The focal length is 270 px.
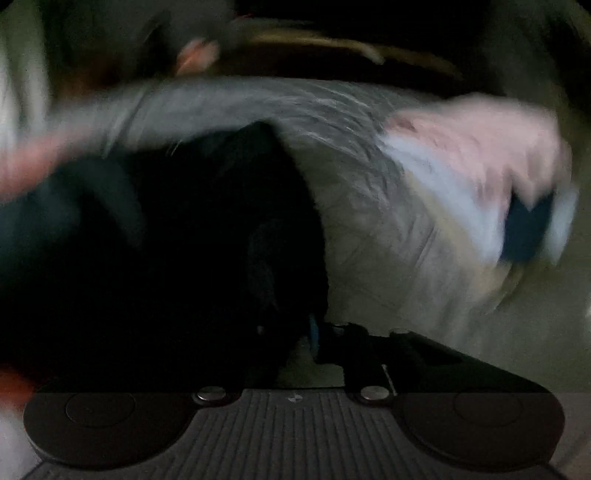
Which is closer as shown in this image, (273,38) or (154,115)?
(154,115)

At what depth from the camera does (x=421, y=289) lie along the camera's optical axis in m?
0.18

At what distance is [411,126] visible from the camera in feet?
0.66

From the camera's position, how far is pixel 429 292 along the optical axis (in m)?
0.18

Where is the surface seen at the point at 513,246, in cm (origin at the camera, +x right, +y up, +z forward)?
(14.9, 0.3, 14.5)

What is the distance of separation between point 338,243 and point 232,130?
0.588ft

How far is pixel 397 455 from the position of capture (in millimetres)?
38

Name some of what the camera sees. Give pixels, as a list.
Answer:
- black garment (184, 240)

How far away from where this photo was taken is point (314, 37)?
663 mm

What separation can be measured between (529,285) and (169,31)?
4.091 ft

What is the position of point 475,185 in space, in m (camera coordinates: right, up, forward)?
(0.127, 0.047, 0.162)

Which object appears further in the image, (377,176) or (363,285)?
(377,176)

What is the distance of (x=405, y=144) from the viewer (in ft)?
0.68

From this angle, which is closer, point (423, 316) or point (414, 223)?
point (423, 316)

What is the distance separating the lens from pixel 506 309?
17.7 centimetres

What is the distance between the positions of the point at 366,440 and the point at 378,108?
1.363 feet

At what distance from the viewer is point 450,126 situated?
175 millimetres

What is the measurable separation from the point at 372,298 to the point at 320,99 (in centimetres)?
30.3
